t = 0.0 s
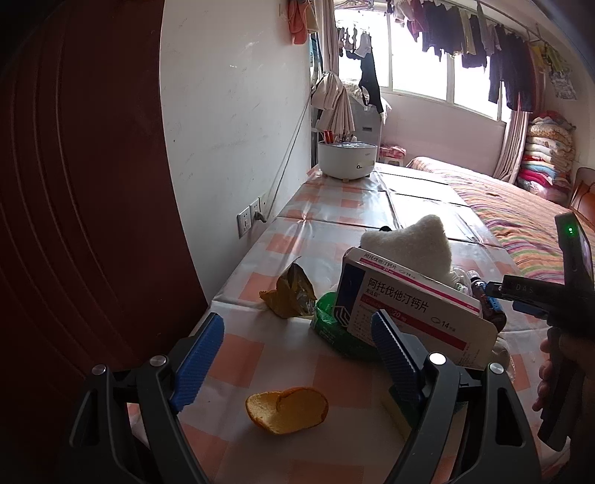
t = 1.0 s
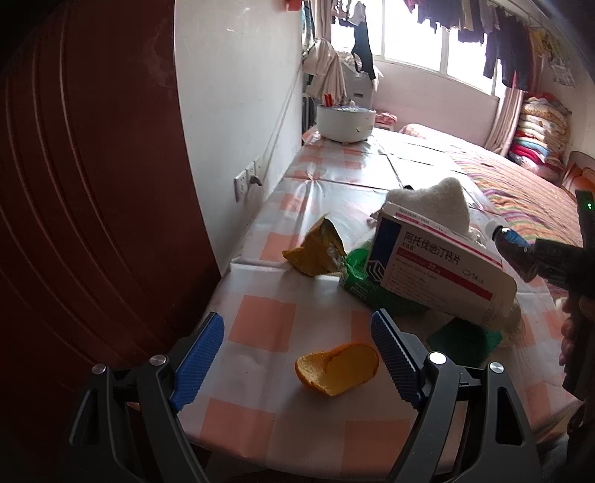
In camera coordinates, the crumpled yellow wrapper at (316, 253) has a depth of 237 mm.
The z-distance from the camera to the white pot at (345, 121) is 597 mm.
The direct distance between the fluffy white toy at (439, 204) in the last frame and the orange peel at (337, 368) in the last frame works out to 185 mm.
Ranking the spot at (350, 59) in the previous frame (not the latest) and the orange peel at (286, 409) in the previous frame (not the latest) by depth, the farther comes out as the spot at (350, 59) in the previous frame (not the latest).
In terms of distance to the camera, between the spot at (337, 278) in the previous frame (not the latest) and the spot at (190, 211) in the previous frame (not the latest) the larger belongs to the spot at (190, 211) in the previous frame (not the latest).
